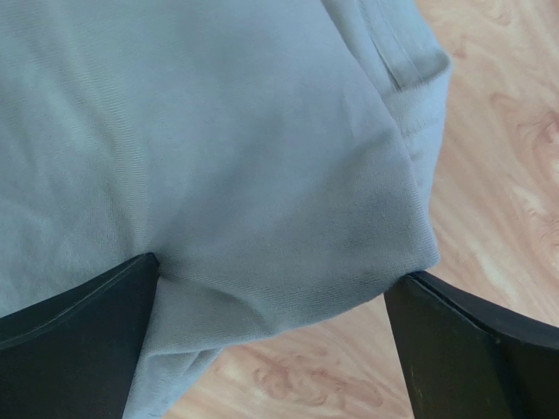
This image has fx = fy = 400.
If the gripper moves 0.02 m in the direction it points, is it still short of the cloth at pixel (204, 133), or not? Answer: yep
The cloth sideways from the fingers: how far? I need it in meters. Answer: Should be 0.023 m to the left.
